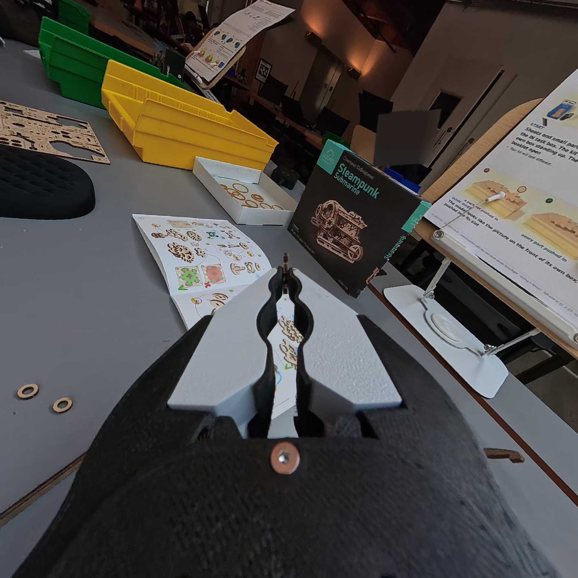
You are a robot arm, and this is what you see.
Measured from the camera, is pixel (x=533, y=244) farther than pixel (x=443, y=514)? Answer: yes
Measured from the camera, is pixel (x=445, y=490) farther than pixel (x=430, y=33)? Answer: no
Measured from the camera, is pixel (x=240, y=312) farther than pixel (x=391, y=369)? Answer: yes
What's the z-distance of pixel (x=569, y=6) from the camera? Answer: 2.750 m
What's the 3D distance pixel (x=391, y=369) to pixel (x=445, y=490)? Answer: 0.031 m
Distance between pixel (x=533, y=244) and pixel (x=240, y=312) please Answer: 0.398 m
